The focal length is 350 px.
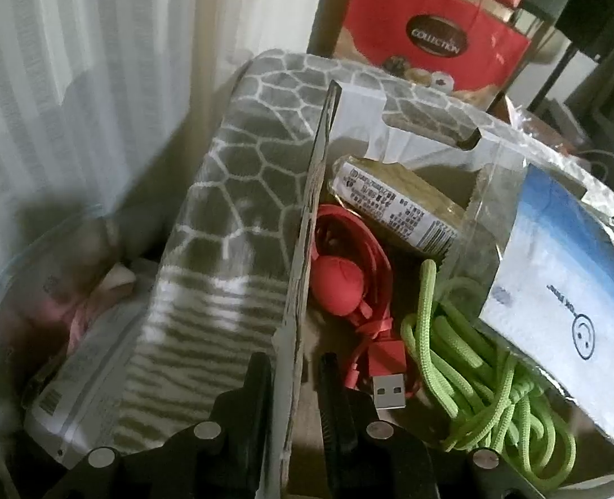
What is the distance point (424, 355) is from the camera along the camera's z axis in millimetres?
102

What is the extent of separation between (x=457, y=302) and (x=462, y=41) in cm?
57.8

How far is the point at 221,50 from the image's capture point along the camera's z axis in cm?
27.7

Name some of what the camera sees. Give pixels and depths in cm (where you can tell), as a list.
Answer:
- labelled packet (396, 204): 13.0 cm
- coiled green cord (478, 364)
- red cable (354, 274)
- blue-and-white clear packet (591, 302)
- cardboard box (301, 254)

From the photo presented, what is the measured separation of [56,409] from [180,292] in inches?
12.87

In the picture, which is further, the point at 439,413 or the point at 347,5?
the point at 347,5

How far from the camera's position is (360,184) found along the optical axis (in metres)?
0.13

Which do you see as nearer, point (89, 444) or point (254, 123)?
point (254, 123)

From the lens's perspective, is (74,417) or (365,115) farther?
(74,417)

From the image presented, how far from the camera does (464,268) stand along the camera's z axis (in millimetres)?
122

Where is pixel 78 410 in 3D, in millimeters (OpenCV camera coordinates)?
(-269, 184, 312)

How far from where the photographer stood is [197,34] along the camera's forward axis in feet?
0.90

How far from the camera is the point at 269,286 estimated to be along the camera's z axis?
0.16 metres

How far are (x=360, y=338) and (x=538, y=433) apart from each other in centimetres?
8.7

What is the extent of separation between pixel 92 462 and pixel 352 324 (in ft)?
0.35

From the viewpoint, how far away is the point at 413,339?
117 millimetres

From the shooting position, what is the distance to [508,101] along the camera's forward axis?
63.6cm

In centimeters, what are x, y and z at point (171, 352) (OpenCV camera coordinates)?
(-5.6, 4.2, 13.2)
